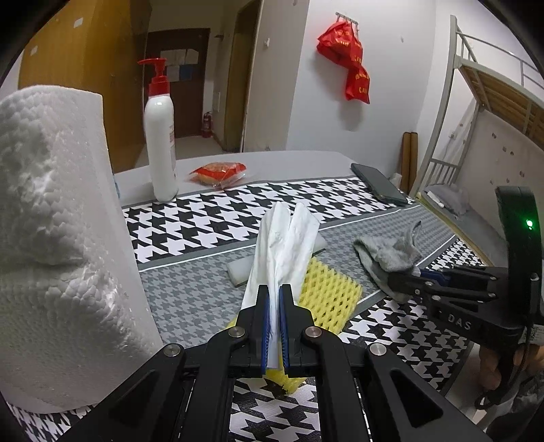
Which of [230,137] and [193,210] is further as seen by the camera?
[230,137]

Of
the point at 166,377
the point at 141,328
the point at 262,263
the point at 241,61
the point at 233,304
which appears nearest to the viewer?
the point at 166,377

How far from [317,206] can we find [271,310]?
21.9 cm

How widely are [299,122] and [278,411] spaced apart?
4.576ft

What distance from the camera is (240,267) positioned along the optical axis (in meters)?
0.180

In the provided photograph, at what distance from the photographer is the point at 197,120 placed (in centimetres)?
307.1

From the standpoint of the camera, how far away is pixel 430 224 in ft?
1.040

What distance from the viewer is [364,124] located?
1399 millimetres

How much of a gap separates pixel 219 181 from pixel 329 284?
8.36 inches

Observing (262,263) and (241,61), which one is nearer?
(262,263)

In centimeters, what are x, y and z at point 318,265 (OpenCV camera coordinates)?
(4.0, 2.6, 18.6)

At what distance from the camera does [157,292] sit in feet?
0.521

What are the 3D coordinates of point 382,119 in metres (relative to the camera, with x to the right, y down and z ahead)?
(0.946, -1.015, 1.432)

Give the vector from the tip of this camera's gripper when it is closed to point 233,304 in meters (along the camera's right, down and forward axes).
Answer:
(-0.032, 0.020, 0.033)

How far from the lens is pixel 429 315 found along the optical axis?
11.1cm

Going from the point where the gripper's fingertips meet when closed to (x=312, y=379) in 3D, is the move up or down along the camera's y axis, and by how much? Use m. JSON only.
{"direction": "down", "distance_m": 0.066}

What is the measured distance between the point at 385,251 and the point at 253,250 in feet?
0.449

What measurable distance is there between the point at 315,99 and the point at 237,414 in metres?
1.458

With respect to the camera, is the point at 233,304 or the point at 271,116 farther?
the point at 271,116

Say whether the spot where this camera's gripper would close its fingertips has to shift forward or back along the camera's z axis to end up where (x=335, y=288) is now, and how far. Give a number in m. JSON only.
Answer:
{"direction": "forward", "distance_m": 0.039}

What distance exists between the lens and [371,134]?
1488mm

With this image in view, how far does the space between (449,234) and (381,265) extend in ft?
0.872

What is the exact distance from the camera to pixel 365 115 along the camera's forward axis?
134.3 centimetres

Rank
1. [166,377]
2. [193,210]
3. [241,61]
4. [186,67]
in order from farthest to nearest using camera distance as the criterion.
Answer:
[186,67] → [241,61] → [193,210] → [166,377]

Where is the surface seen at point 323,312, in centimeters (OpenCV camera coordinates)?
(3.8, 5.8, 15.0)

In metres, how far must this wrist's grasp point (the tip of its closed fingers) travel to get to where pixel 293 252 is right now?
0.028

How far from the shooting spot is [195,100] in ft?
9.219
